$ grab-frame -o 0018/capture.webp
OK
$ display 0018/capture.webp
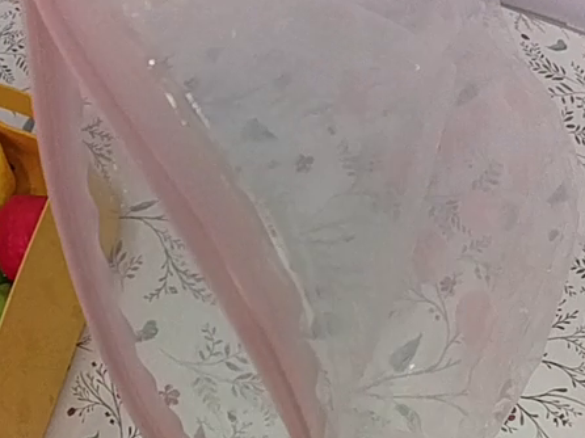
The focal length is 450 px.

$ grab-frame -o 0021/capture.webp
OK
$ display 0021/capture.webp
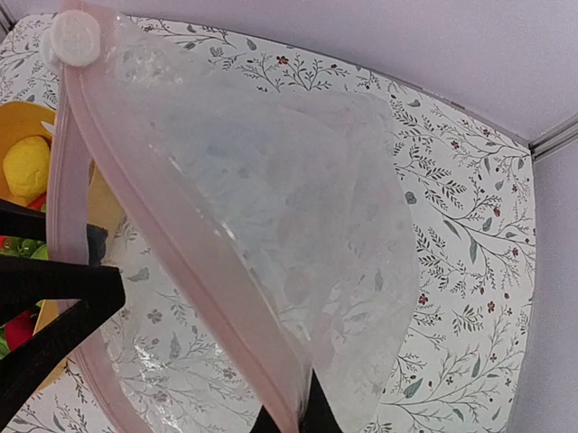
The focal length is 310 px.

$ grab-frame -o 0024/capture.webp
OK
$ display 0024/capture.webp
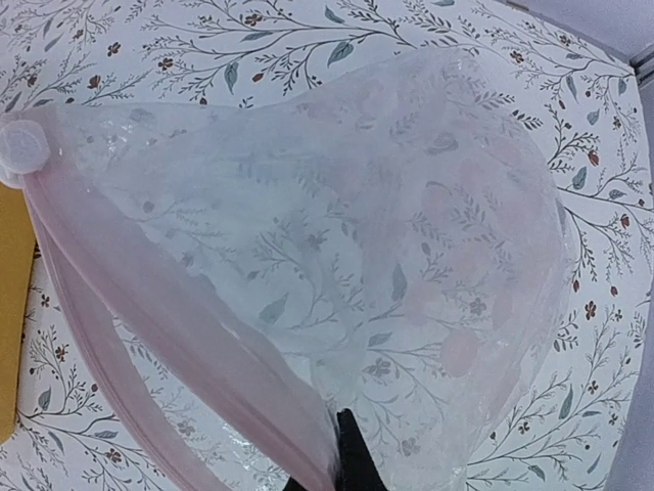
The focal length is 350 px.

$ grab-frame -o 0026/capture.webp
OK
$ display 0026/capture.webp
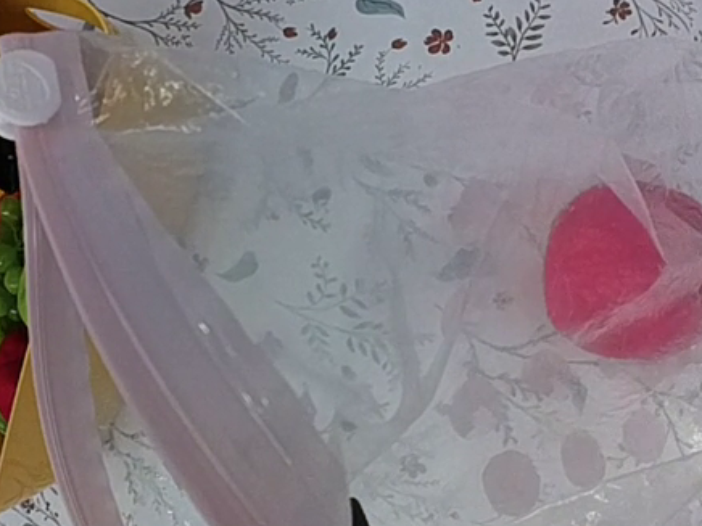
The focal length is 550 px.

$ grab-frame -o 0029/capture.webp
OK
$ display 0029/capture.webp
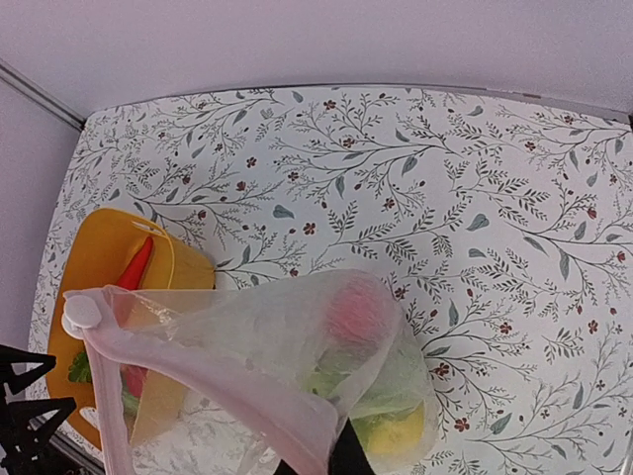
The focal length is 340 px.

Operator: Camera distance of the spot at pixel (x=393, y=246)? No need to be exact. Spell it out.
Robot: Forty-one centimetres
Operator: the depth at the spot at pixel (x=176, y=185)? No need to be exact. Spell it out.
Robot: Fifty-one centimetres
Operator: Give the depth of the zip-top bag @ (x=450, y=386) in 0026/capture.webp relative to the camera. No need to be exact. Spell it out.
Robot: Twenty-eight centimetres
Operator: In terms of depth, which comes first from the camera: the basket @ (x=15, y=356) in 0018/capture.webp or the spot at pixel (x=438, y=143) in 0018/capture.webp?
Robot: The basket @ (x=15, y=356) in 0018/capture.webp
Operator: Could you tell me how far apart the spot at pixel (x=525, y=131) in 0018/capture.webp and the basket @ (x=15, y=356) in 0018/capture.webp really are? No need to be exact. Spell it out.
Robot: Forty centimetres
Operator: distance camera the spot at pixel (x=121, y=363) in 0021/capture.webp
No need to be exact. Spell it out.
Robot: Twenty-nine centimetres
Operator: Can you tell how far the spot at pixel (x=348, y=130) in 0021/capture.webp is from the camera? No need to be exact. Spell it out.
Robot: Forty centimetres
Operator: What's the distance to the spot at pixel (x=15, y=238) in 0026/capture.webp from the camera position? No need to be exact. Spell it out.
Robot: Thirty centimetres
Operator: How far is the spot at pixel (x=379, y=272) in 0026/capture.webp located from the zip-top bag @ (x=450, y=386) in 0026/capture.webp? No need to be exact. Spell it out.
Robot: Seven centimetres
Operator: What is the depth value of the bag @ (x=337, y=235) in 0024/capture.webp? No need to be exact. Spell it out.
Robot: Twenty-six centimetres
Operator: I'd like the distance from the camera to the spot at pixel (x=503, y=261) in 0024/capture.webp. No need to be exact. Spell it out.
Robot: Twenty-six centimetres
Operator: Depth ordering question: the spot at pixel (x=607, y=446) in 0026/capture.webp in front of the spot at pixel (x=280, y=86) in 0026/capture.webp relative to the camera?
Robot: Yes
